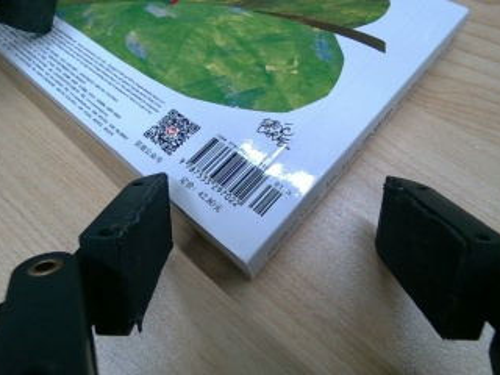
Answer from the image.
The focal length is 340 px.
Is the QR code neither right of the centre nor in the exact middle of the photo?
yes
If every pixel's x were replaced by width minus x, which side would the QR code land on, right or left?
right
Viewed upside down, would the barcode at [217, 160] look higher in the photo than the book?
yes
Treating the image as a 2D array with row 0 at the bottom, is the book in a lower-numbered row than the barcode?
no
